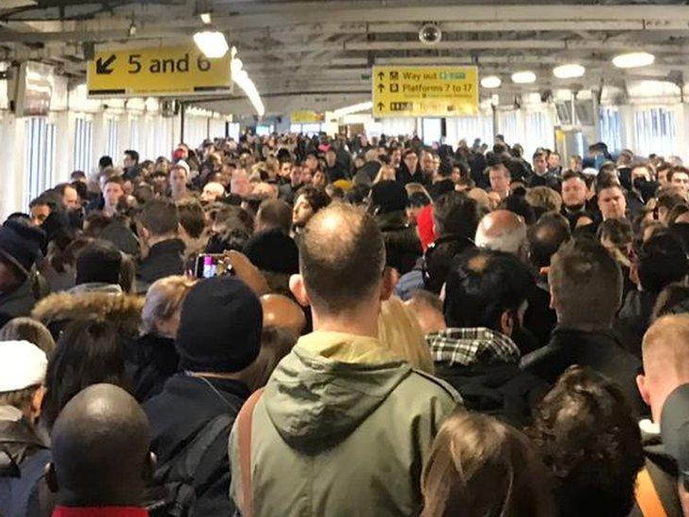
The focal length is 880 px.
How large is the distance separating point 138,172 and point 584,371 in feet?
37.1

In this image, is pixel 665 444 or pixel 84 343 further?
pixel 84 343

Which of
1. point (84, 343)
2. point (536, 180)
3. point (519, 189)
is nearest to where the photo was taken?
point (84, 343)

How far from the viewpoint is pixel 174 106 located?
24218 millimetres

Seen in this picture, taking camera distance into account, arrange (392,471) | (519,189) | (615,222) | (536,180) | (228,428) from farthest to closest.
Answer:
(536,180)
(519,189)
(615,222)
(228,428)
(392,471)

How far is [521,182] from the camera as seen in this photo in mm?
9595

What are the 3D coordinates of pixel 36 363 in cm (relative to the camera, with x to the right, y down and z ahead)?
(-103, 35, 293)

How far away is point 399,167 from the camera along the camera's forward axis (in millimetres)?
11513

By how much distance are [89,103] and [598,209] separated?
12457 millimetres

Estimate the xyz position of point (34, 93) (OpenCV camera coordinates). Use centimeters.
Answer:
(-426, -226, 1206)

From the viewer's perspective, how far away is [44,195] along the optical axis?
8.69 m

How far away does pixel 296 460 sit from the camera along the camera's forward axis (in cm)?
209

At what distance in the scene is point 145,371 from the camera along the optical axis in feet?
11.6

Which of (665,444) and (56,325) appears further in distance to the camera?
(56,325)

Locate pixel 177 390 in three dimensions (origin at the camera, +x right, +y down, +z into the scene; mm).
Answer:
(-521, 411, 2738)

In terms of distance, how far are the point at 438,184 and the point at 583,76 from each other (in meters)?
10.4

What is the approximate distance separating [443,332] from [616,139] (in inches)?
777

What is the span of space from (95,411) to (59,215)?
18.8 feet

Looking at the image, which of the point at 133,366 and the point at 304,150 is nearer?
the point at 133,366

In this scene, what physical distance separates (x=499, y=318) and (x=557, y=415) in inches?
50.0

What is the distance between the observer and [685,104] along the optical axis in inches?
713

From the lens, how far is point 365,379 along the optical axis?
2.01 metres

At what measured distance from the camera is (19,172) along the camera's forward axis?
13853 millimetres
